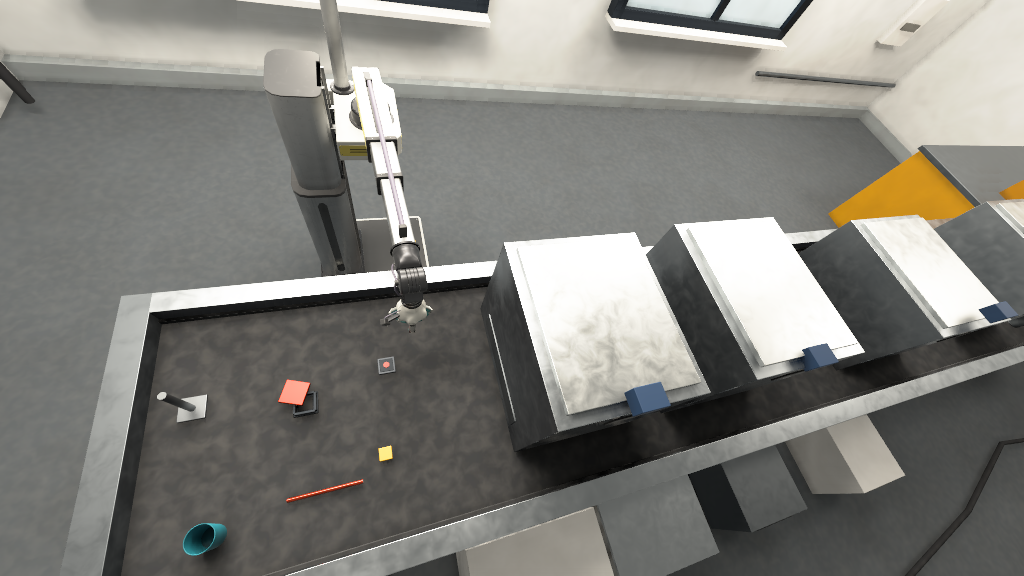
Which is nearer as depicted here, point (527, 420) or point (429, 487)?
point (527, 420)

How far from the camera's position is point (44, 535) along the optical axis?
151.7 centimetres

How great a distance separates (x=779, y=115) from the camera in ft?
15.300

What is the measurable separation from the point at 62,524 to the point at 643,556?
2427mm

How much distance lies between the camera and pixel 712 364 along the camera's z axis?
3.885 ft

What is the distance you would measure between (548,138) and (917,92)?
486.1 centimetres

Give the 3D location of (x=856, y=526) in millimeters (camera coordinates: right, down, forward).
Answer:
(2125, 1471, 2321)

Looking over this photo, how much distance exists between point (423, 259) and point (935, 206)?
416.7 cm

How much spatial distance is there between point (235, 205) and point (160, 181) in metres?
0.467

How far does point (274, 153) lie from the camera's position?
2666mm

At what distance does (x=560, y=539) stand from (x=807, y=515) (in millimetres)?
1819

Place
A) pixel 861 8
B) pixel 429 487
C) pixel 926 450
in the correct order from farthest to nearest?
pixel 861 8 > pixel 926 450 > pixel 429 487

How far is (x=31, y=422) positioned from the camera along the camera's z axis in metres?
1.674

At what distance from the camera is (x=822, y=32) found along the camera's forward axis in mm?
3825

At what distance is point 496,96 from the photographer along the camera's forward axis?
3466 mm

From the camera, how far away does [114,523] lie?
0.918 m

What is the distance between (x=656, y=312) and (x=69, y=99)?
12.708ft

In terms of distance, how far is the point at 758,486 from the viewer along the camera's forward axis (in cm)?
198.5

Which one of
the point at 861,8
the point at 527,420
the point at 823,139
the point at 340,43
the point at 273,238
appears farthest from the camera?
the point at 823,139

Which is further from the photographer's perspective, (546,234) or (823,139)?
(823,139)

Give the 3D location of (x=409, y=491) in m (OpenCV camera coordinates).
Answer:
(-0.310, 0.616, 1.139)

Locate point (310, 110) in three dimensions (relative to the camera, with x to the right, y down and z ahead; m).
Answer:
(-0.661, -0.582, 1.235)

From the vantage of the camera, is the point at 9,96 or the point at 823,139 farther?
the point at 823,139
